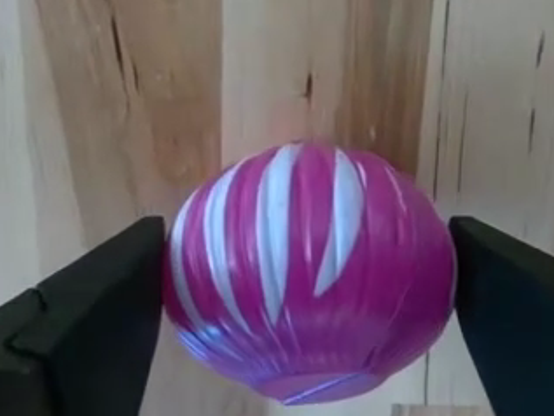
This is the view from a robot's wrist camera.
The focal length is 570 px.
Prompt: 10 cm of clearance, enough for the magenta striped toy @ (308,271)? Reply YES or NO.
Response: YES

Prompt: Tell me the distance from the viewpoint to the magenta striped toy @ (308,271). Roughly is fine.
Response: 3 in

